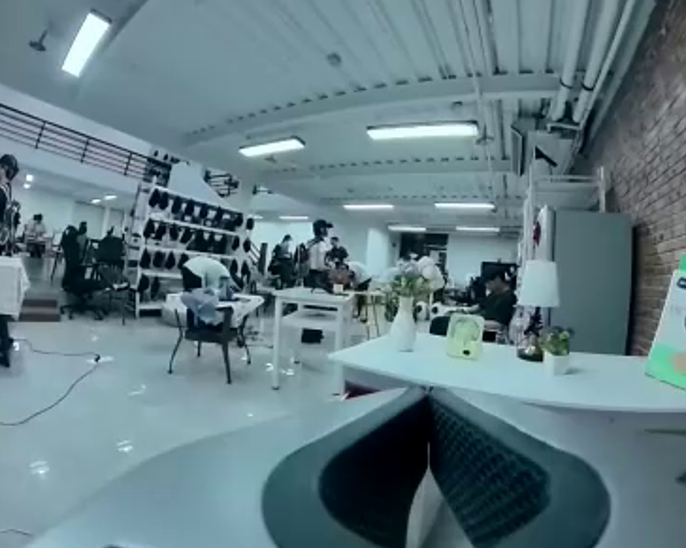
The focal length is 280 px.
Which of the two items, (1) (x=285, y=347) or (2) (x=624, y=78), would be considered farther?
(1) (x=285, y=347)

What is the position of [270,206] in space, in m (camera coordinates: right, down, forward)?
(-1.385, -1.242, 5.370)

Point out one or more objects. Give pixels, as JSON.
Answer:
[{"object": "box", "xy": [677, 332]}]

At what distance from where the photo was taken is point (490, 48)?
1.644 m

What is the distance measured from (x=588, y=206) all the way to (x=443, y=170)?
232.2cm

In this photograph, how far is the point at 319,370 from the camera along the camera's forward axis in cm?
284.8

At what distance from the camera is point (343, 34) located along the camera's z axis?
6.263 feet

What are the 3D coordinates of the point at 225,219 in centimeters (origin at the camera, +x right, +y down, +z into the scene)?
(-208.3, -91.5, 500.3)

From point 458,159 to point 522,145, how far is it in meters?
1.291

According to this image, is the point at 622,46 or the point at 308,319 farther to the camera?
the point at 308,319

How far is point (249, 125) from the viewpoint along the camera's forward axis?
11.851ft

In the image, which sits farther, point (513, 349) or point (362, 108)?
point (362, 108)

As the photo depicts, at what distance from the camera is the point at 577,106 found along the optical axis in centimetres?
147.3

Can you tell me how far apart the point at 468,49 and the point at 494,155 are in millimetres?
2210

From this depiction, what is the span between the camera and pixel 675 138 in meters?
0.653

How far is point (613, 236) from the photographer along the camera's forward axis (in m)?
1.150

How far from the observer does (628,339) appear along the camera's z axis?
47.78 inches

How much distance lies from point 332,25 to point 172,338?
3597mm
